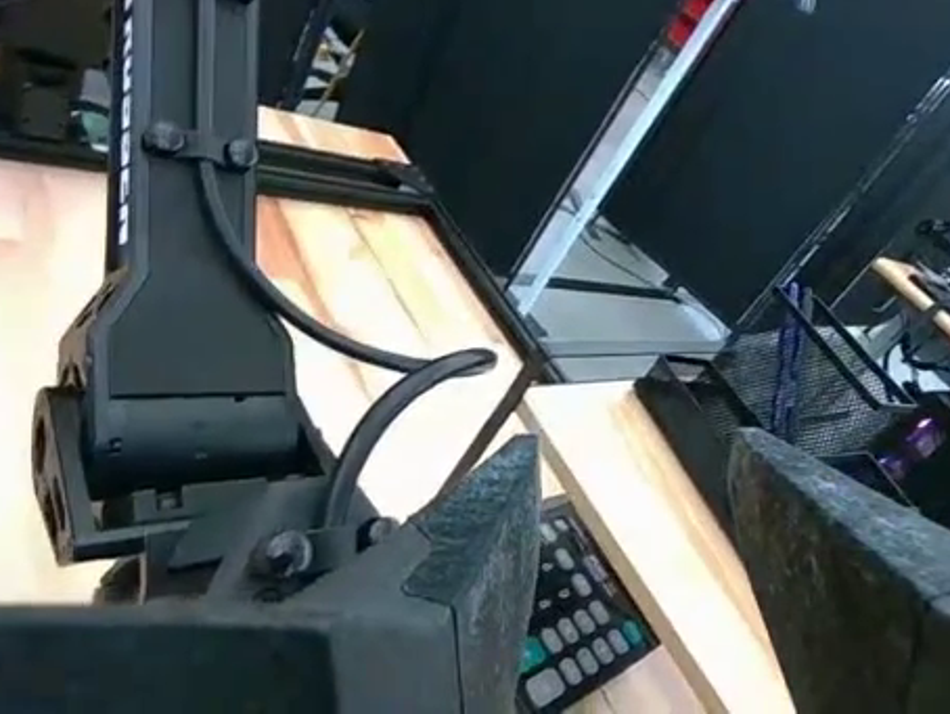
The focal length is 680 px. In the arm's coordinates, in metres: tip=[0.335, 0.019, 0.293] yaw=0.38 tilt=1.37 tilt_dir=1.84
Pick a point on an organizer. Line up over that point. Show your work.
Organizer: at (817, 388)
Spot straight below the gripper: below the picture
Error right in the picture ≈ 0.219 m
Error up in the picture ≈ 0.260 m
Picture right, in the arm's axes = (cos(yaw), sin(yaw)) = (cos(0.38), sin(0.38)) = (0.929, 0.371)
Picture up, in the arm's axes = (-sin(yaw), cos(yaw)) = (-0.371, 0.929)
Move = error right × picture right + error up × picture up = 0.219 × (0.929, 0.371) + 0.260 × (-0.371, 0.929) = (0.107, 0.323) m
Target = tip + move = (0.335, 0.019) + (0.107, 0.323) = (0.442, 0.342) m
Length of the move = √(0.107² + 0.323²) = 0.340 m
Lined up already (within 0.02 m)? 0.340 ≥ 0.02, so no
